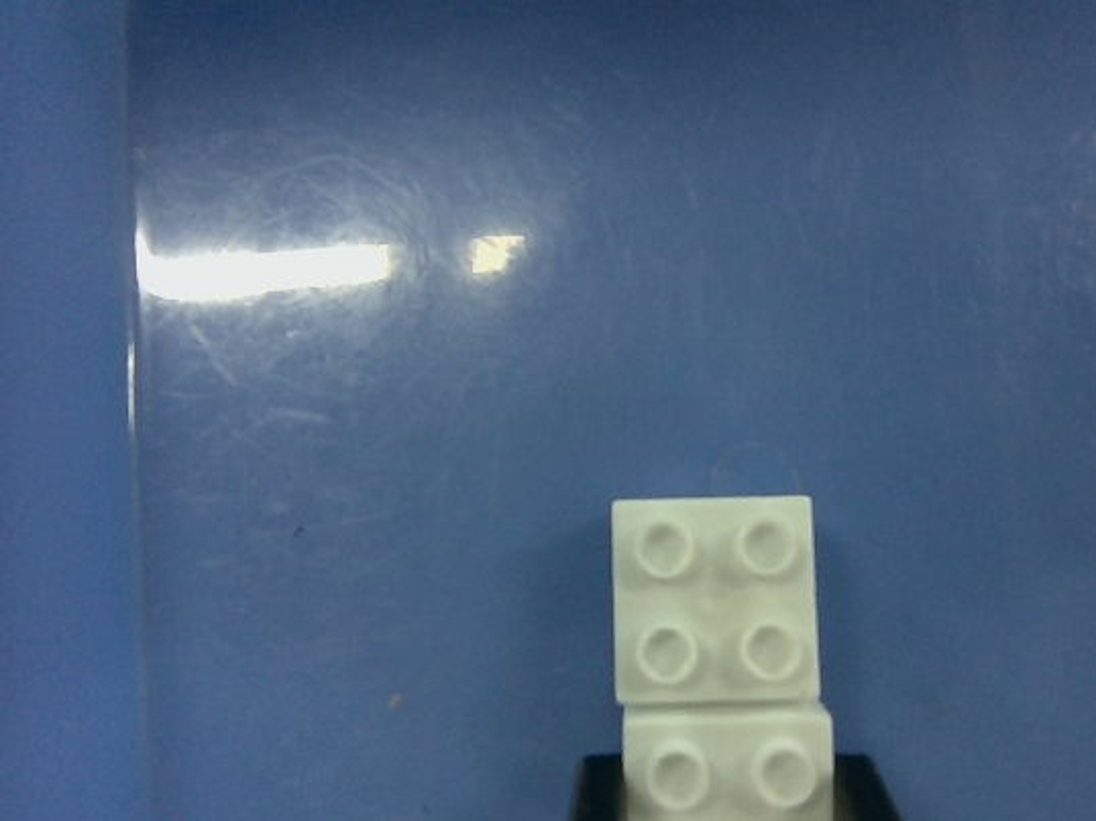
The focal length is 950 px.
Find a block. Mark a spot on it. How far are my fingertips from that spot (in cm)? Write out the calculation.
Where the fingertips would meet: pixel (725, 813), depth ≈ 16.0 cm
Block: pixel (718, 626), depth ≈ 14.8 cm
Ahead = object depth − fingertip depth = 14.8 − 16.0 = -1.2 cm
Right of the fingertips ≈ -0.2 cm
Down from the fingertips ≈ -3.4 cm
Total distance = √(ahead² + right² + down²) = √((-1.2)² + (-0.2)² + (-3.4)²) = 3.6 cm
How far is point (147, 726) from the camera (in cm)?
16.1
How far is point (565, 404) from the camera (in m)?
0.17
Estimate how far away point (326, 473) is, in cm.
16.8
